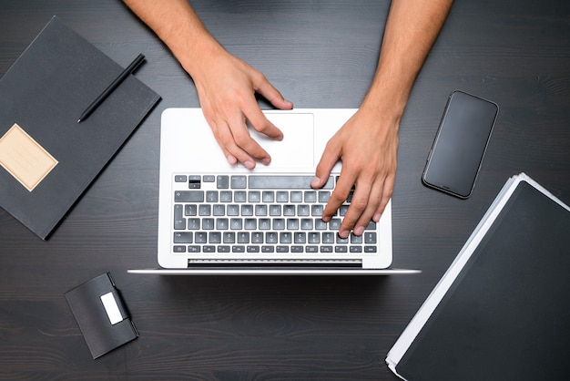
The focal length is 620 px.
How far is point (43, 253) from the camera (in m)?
0.841
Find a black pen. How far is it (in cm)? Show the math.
Pixel: (112, 87)
Endpoints: (77, 122), (143, 55)
Size in pixels = sqrt((143 - 77)**2 + (122 - 55)**2) = 94 px
Physical size ~ 13.0 cm
Depth = focal length * physical size / size in pixels = 620 * 13.0 / 94 = 85.7 cm
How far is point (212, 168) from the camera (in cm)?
82.0
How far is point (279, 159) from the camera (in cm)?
82.0
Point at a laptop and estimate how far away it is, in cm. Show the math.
Pixel: (257, 204)
Endpoints: (161, 180), (415, 270)
Size in pixels = sqrt((415 - 161)**2 + (270 - 180)**2) = 269 px
Physical size ~ 35.4 cm
Depth = focal length * physical size / size in pixels = 620 * 35.4 / 269 = 81.6 cm
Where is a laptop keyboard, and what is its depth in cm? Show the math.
Pixel: (259, 216)
Endpoints: (174, 207), (376, 229)
Size in pixels = sqrt((376 - 174)**2 + (229 - 207)**2) = 203 px
Physical size ~ 26.7 cm
Depth = focal length * physical size / size in pixels = 620 * 26.7 / 203 = 81.5 cm
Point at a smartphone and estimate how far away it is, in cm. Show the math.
Pixel: (460, 144)
Endpoints: (444, 191), (476, 97)
Size in pixels = sqrt((476 - 444)**2 + (191 - 97)**2) = 99 px
Physical size ~ 13.7 cm
Depth = focal length * physical size / size in pixels = 620 * 13.7 / 99 = 85.8 cm
